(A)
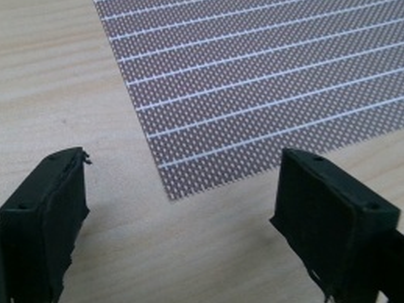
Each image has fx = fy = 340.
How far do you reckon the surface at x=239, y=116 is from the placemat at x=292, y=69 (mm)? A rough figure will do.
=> Looks like 35 millimeters.
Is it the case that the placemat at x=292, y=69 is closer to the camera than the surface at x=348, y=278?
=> no
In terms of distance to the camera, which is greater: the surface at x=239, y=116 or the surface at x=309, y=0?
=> That would be the surface at x=309, y=0.
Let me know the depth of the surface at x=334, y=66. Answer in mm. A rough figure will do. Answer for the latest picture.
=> Around 153 millimeters.
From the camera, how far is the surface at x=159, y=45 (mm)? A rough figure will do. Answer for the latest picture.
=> 144 millimeters.
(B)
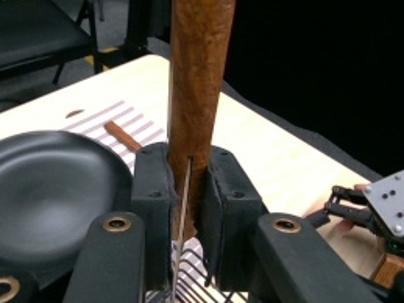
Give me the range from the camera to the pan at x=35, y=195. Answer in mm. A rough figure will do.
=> Its depth is about 375 millimeters.
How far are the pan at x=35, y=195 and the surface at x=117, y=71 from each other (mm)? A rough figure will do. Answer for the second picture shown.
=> Somewhere around 315 millimeters.
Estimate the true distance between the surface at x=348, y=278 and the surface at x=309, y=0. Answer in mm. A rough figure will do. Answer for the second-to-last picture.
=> 140 millimeters or so.
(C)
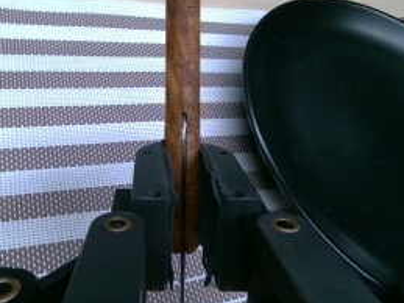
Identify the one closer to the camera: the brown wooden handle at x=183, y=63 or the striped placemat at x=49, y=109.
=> It looks like the brown wooden handle is nearer.
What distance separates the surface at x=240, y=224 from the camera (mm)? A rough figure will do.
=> 80 millimeters.
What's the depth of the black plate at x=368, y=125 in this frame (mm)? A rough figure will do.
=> Somewhere near 231 millimeters.
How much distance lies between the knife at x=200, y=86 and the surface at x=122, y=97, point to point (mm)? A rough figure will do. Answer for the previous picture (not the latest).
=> Close to 506 millimeters.
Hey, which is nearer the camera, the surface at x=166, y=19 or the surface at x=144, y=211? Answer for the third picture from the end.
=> The surface at x=144, y=211, it seems.
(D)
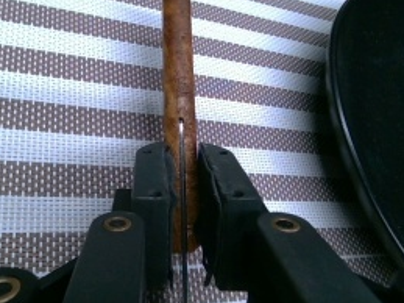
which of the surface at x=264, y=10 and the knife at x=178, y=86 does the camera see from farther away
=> The surface at x=264, y=10 sits farther back.
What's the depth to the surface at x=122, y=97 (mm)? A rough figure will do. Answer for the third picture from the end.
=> 560 millimeters or so.
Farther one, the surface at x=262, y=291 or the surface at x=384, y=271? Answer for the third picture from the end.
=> the surface at x=384, y=271
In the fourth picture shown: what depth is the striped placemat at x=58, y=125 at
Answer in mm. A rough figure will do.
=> It's roughly 111 millimeters from the lens.
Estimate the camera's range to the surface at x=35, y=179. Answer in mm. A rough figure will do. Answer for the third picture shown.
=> 140 millimeters.
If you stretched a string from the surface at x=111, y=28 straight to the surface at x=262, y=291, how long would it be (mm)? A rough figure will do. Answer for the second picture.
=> ~2192 millimeters
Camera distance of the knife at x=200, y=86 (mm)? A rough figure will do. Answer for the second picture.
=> Estimated at 78 millimeters.
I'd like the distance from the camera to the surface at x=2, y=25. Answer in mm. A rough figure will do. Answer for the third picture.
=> Estimated at 171 millimeters.
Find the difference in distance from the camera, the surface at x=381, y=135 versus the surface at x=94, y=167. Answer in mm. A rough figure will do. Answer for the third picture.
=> Around 78 millimeters deeper.
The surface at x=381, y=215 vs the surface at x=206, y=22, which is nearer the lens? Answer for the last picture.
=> That's the surface at x=381, y=215.
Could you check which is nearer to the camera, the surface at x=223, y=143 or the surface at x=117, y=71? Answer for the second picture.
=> Pretty sure it's the surface at x=223, y=143.
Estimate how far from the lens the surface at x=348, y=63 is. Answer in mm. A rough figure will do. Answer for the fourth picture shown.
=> Estimated at 177 millimeters.
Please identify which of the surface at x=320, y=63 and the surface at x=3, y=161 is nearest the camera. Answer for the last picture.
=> The surface at x=3, y=161 is closest.
